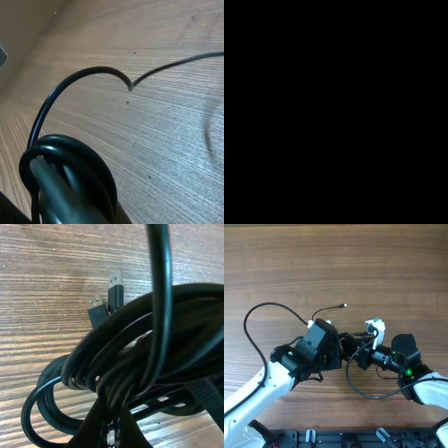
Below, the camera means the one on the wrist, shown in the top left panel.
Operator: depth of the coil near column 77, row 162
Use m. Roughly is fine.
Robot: Approximately 0.10 metres.
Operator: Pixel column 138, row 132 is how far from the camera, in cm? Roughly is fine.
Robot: About 26 centimetres.
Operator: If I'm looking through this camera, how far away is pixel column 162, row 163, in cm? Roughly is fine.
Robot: I'd estimate 22 centimetres.
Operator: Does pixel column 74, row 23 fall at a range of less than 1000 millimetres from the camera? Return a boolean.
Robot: true
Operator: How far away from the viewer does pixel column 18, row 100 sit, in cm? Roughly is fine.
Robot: That's 60 centimetres.
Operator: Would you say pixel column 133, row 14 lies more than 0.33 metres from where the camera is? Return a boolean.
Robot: true
